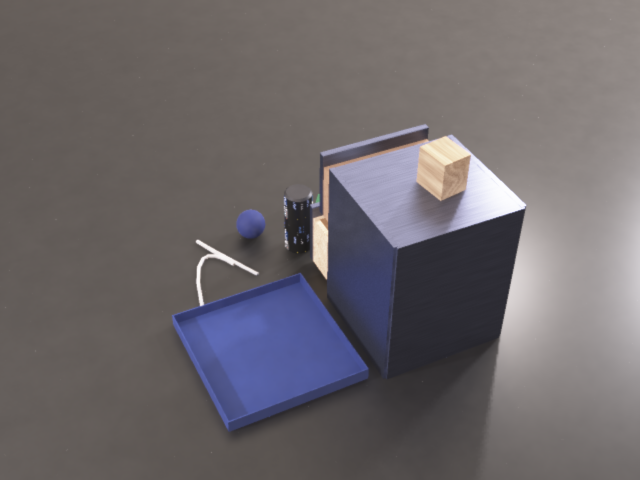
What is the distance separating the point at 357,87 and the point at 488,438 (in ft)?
3.509

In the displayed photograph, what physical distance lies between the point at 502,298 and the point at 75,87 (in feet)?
4.051

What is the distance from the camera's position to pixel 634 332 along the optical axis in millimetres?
1589

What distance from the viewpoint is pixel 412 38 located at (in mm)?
2407

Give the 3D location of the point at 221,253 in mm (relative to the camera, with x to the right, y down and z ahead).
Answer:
(-190, 26, 1731)

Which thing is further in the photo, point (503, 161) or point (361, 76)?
point (361, 76)

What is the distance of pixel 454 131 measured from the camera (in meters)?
2.069

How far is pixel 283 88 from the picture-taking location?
86.90 inches

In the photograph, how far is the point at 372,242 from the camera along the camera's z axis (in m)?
1.382

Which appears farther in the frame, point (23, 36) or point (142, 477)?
point (23, 36)

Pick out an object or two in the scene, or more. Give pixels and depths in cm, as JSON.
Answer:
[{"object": "can", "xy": [297, 218], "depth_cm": 168.0}, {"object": "ball", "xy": [250, 224], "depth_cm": 173.6}]

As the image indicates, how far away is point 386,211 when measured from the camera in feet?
4.525

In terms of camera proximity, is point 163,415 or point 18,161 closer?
point 163,415

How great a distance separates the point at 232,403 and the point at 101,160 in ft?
2.480

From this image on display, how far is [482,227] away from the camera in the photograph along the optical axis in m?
1.371

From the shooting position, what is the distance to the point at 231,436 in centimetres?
141.1

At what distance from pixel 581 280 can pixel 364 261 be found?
49.4 centimetres

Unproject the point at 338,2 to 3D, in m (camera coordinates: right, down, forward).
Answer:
(0.053, -0.678, 2.567)
